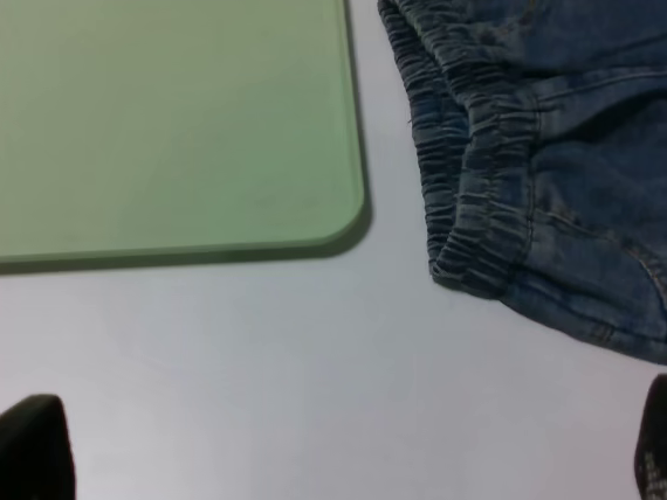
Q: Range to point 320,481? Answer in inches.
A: 12.7 inches
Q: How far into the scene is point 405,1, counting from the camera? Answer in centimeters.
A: 48.2 centimeters
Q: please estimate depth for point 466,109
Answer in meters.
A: 0.432 meters
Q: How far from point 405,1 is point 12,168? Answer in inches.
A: 10.7 inches
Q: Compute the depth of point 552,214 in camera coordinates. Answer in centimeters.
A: 40.4 centimeters
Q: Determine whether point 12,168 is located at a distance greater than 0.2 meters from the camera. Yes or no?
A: yes
